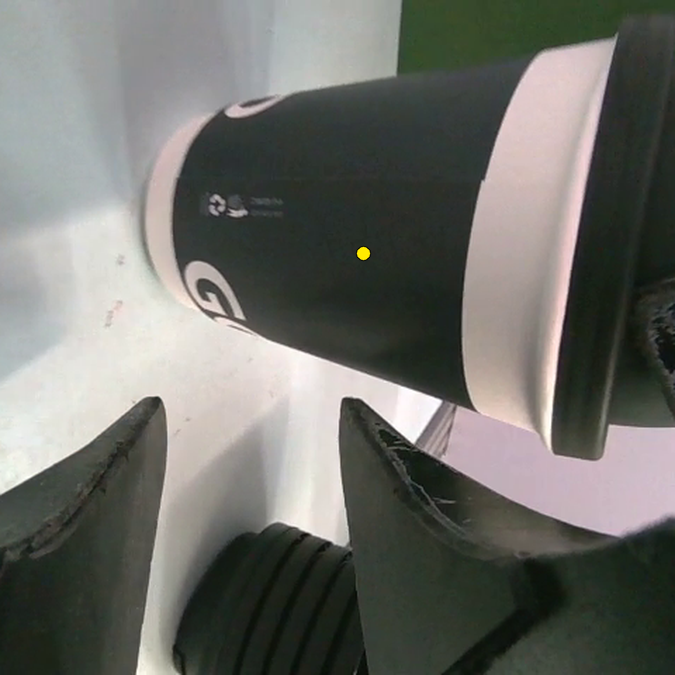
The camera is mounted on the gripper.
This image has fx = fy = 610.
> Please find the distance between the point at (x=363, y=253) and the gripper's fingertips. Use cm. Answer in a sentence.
Distance from the claw tips to the point at (x=363, y=253) is estimated at 5.0 centimetres.
